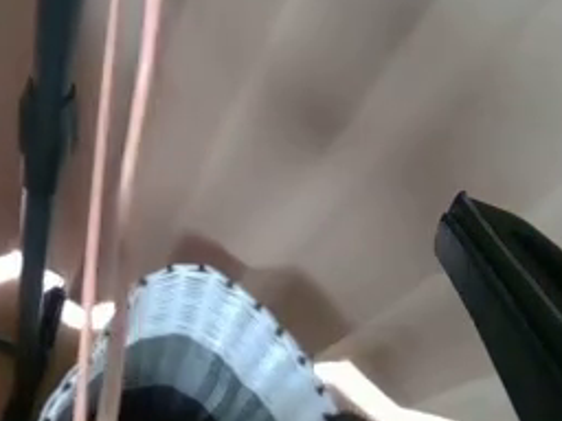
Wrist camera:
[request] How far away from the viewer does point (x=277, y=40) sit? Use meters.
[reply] 0.553
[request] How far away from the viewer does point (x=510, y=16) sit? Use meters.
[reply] 0.528
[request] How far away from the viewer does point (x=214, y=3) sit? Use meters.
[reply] 0.519
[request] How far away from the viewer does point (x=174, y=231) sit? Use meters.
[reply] 0.833
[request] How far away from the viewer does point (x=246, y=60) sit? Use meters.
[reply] 0.575
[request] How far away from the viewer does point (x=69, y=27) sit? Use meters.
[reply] 0.290
